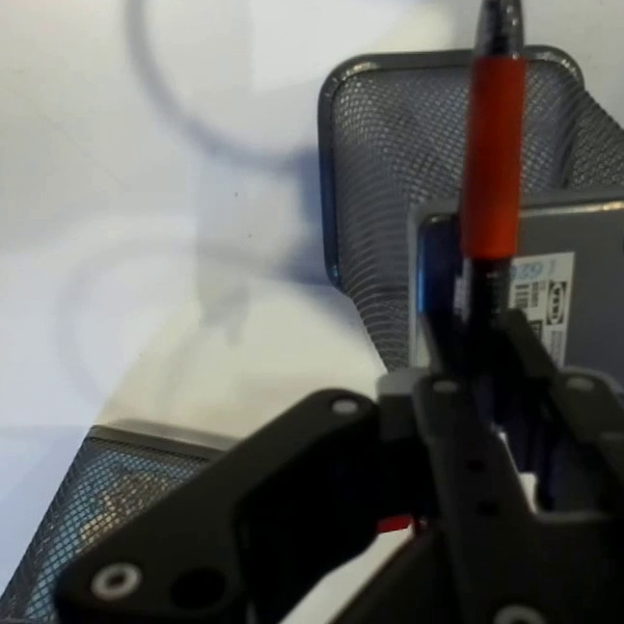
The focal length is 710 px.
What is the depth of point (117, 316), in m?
0.288
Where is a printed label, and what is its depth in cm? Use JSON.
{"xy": [543, 273], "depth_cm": 17.2}
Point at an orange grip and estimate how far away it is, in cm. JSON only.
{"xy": [496, 96], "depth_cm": 13.8}
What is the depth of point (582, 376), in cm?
13.0
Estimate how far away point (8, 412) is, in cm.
30.4
